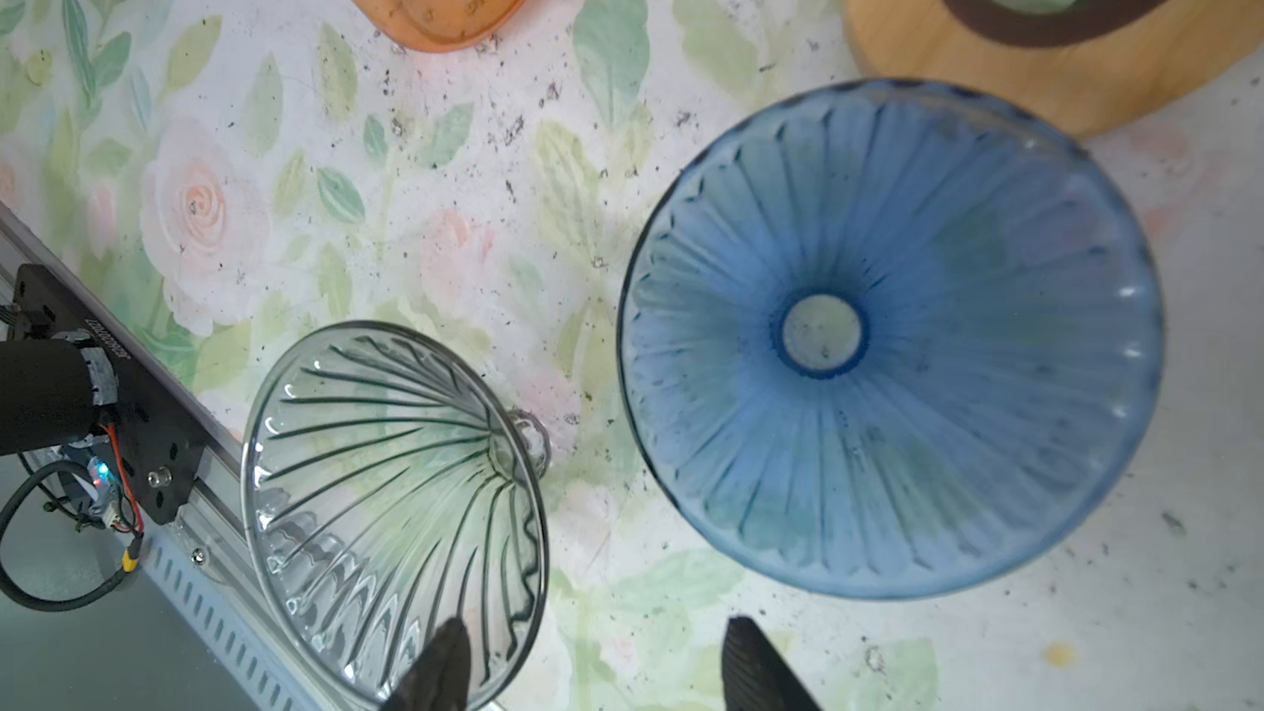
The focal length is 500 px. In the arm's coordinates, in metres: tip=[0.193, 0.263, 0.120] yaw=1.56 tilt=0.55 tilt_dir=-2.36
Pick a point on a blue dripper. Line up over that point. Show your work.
Blue dripper: at (890, 335)
Going straight down, the gripper lands at: (701, 473)
Error right in the image ≈ 0.057 m
Error up in the image ≈ 0.052 m
Image right, in the arm's axes = (cos(yaw), sin(yaw)) = (cos(1.56), sin(1.56)) = (0.011, 1.000)
Image up, in the arm's axes = (-sin(yaw), cos(yaw)) = (-1.000, 0.011)
Move = error right · image right + error up · image up = 0.057 · (0.011, 1.000) + 0.052 · (-1.000, 0.011) = (-0.051, 0.058) m
New position = tip + move = (0.193, 0.263) + (-0.051, 0.058) = (0.142, 0.321) m
Length of the move = √((-0.051)² + 0.058²) = 0.077 m
Lined up before the move (within 0.02 m)? 0.077 ≥ 0.02, so no
